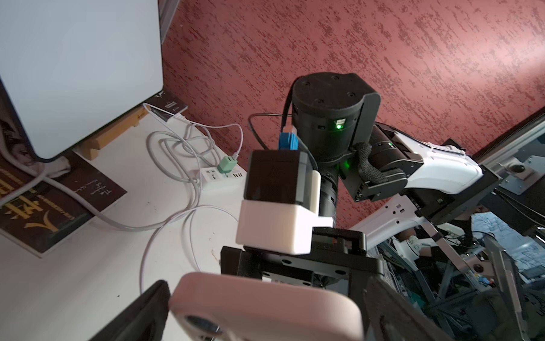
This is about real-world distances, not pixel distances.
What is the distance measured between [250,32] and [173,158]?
423mm

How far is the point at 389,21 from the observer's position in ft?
1.851

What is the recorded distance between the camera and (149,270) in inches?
13.21

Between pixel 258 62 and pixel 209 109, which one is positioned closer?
pixel 258 62

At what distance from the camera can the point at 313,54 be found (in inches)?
24.46

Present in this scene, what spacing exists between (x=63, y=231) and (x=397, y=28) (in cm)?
83.1

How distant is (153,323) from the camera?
79 millimetres

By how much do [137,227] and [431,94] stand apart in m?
0.822

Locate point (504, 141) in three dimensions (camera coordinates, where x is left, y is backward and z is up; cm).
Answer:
(-68.5, -61.6, 8.0)

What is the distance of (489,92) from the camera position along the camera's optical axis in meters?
0.592

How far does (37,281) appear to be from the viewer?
9.76 inches

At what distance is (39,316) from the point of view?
0.233m

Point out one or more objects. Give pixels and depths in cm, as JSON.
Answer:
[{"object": "pink phone", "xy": [262, 310], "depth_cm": 7.1}, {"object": "dark sheet", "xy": [53, 209], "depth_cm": 29.2}]

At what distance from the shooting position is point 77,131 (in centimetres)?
33.0

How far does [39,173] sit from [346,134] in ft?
1.453

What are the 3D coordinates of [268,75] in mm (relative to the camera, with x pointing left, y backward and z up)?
(14, -665, 289)

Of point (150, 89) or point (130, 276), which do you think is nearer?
point (130, 276)

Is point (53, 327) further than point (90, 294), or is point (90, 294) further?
point (90, 294)
